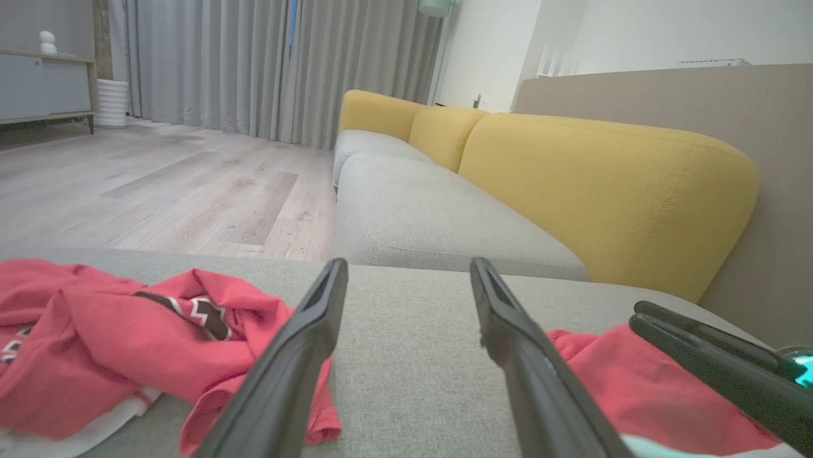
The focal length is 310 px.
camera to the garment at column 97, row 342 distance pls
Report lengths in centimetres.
14.6 cm, roughly.

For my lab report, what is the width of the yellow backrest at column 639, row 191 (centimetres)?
About 40.1 cm across.

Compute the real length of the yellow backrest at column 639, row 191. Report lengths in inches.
Estimated 43.2 in.

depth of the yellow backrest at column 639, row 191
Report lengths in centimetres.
Looks like 68.7 cm.

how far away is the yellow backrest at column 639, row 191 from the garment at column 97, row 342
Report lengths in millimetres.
They're about 881 mm apart.

